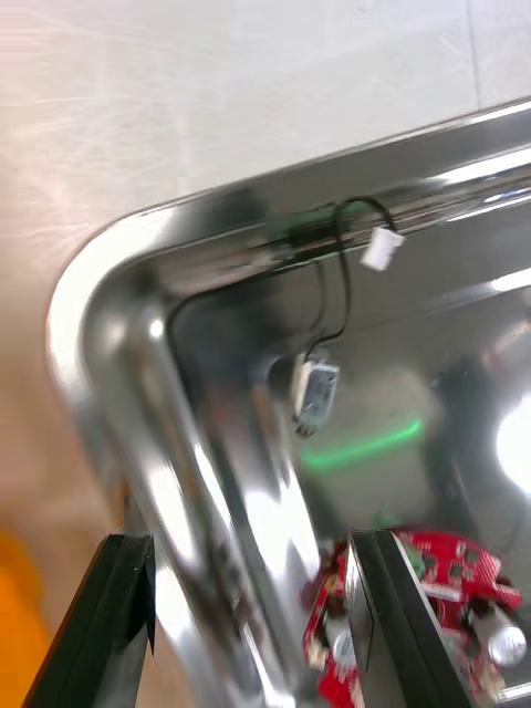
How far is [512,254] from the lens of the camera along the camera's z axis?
14.9cm

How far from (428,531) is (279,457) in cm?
7.4

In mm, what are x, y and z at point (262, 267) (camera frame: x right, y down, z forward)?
(3, -25, 144)

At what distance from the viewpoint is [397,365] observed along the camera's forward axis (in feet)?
0.519

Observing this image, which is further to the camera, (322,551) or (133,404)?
(322,551)

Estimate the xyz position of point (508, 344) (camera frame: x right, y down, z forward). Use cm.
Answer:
(9.3, 0.0, 15.9)

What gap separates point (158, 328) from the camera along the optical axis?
5.79 inches

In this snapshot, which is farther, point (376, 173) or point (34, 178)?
point (34, 178)

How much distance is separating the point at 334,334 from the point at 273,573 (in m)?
0.104

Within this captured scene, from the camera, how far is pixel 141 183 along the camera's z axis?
0.139 m

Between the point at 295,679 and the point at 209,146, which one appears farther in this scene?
the point at 295,679

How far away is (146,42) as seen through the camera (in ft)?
0.420

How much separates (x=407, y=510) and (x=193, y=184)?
5.88 inches

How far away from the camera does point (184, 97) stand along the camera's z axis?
13.3 cm

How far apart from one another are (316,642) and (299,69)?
0.683ft

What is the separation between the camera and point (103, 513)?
171 mm

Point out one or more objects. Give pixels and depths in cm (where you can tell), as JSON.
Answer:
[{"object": "black cable", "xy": [346, 290]}, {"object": "red board", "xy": [448, 581], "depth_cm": 18.1}]

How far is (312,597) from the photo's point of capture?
0.184 meters
